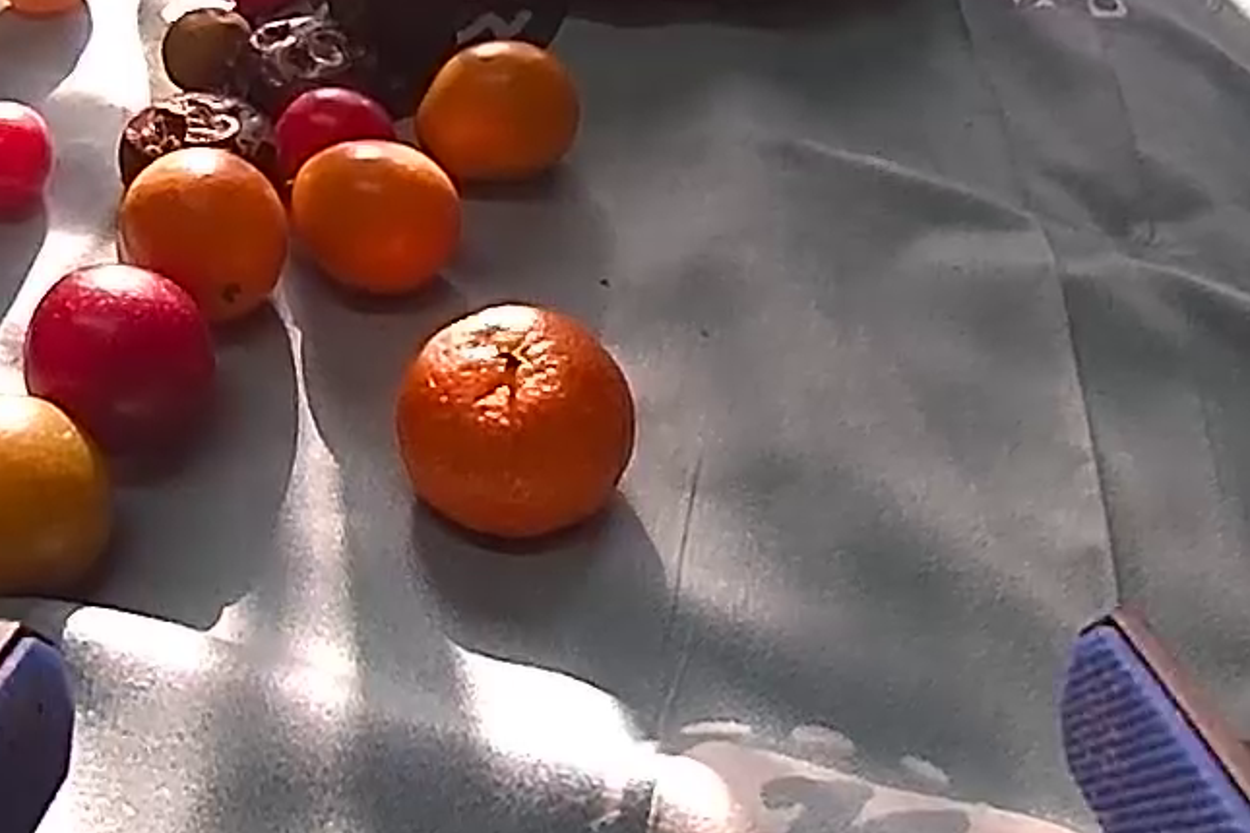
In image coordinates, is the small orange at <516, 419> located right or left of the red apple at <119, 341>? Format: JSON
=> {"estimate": "right"}
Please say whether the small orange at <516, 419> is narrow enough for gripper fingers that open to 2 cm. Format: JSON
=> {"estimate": false}
